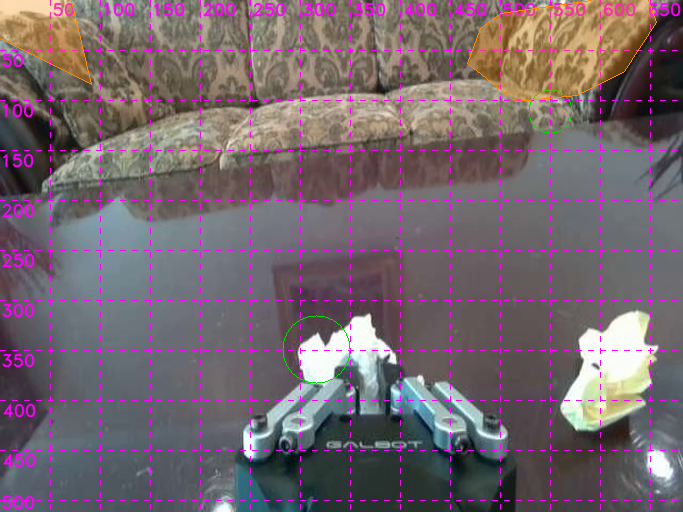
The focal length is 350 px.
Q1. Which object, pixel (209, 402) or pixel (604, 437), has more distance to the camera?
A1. pixel (209, 402)

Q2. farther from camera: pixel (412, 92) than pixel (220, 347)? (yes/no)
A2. yes

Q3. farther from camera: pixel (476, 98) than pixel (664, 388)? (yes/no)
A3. yes

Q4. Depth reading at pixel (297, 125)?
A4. roughly 104.8cm

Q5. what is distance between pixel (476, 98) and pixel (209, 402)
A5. roughly 113.3cm

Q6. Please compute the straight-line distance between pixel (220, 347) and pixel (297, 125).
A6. roughly 82.9cm

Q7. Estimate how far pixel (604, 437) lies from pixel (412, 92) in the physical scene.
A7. roughly 129.1cm

